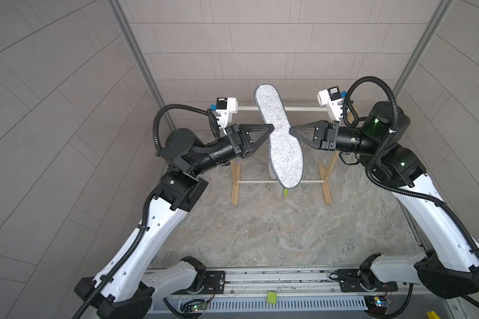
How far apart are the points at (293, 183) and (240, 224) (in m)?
0.485
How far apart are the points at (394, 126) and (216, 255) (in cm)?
74.4
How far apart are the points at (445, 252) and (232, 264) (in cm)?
64.6
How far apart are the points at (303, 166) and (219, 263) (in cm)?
54.8
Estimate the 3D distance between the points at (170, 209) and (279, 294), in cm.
55.1
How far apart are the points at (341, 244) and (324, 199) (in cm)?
19.5
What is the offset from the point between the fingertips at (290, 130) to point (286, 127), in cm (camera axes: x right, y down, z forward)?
-0.9, -1.0, 0.8
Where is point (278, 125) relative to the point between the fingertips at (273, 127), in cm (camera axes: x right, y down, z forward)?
1.2, -0.6, 0.8
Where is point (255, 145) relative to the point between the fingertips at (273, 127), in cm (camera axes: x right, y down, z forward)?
-4.0, 4.1, -2.3
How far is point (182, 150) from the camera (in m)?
0.380
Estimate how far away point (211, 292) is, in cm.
71.5
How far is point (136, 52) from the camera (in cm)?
87.6
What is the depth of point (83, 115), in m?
0.662
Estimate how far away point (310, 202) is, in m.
0.942
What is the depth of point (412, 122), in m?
0.374
